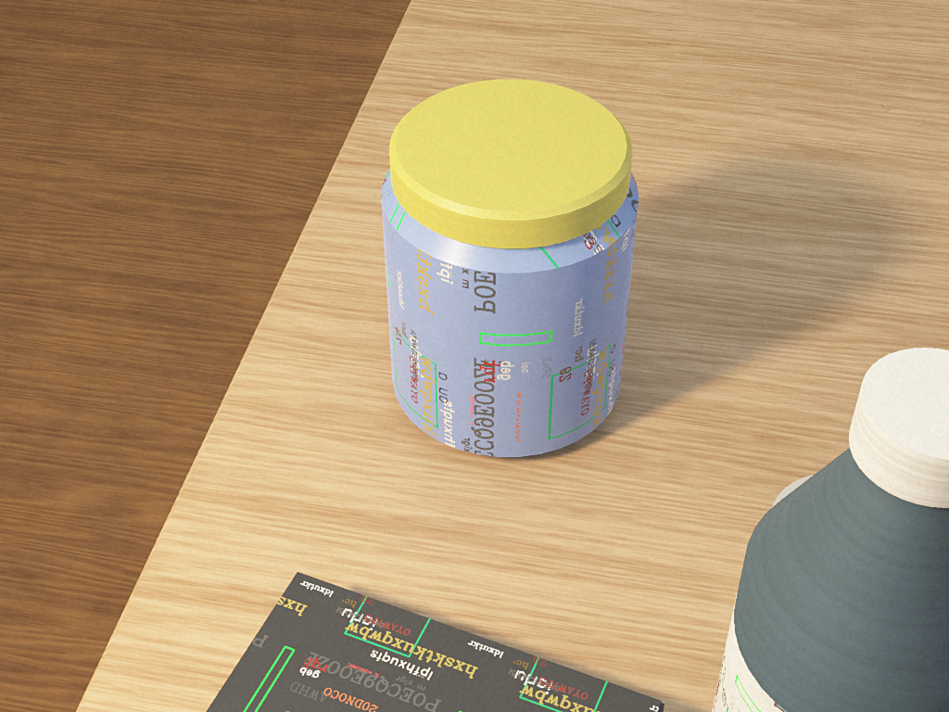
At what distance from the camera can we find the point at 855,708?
0.279 m

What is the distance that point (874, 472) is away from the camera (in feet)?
0.852

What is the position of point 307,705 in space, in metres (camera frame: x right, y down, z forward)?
(-0.048, 0.101, 0.396)

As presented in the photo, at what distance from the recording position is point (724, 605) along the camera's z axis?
447 mm

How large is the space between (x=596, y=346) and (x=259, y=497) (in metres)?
0.129

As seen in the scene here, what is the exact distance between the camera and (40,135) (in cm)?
200.8

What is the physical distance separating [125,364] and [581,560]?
1.277m

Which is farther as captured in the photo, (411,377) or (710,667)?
(411,377)

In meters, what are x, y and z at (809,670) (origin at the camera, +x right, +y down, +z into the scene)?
(0.068, 0.064, 0.280)

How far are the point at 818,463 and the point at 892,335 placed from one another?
0.080 m

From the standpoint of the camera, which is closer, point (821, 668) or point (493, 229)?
point (821, 668)

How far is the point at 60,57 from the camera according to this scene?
2166 millimetres

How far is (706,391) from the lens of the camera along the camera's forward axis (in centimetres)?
51.9

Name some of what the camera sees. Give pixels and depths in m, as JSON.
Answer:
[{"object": "jar", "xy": [508, 264], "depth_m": 0.429}]

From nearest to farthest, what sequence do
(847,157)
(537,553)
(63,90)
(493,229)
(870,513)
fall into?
(870,513) → (493,229) → (537,553) → (847,157) → (63,90)

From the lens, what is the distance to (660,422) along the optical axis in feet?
1.664

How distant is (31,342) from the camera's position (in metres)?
1.681

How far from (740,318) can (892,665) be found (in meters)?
0.288
